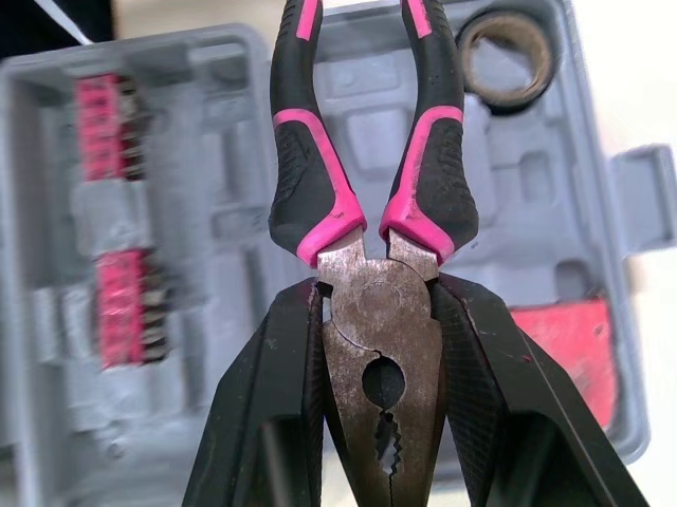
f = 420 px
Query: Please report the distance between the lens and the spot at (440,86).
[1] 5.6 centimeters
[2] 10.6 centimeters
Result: [2]
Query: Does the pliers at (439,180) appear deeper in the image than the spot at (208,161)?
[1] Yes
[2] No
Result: [2]
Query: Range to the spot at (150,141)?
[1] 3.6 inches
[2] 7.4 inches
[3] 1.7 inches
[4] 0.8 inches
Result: [2]
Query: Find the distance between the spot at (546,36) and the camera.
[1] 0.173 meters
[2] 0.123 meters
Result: [1]
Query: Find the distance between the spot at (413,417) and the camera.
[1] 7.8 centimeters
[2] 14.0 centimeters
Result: [1]
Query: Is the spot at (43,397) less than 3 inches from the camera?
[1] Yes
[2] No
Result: [2]
